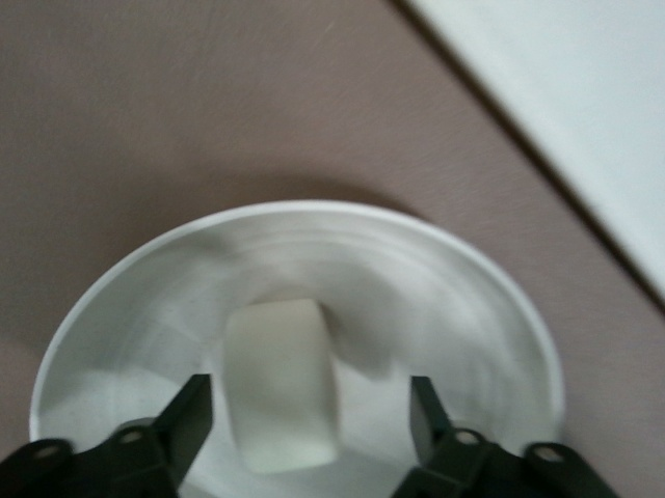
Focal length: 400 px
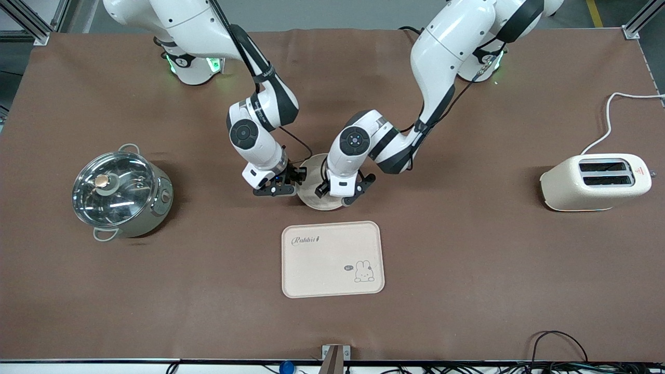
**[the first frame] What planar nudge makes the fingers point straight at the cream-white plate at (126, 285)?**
6.5 centimetres to the left and 5.2 centimetres up in the end effector's frame.

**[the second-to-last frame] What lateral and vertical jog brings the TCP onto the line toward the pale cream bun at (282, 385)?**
Correction is 0.8 centimetres to the left and 1.9 centimetres up.

